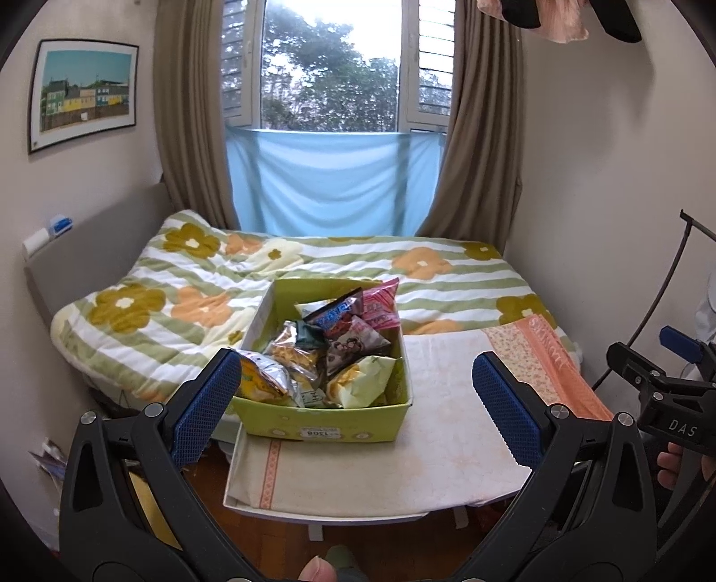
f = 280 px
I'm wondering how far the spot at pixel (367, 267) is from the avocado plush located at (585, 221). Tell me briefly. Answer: I can't find the avocado plush in this picture.
Point to the table, then give the depth in feet. Answer: (448, 448), 1.3 feet
Give the pixel coordinates of a bed. Answer: (448, 277)
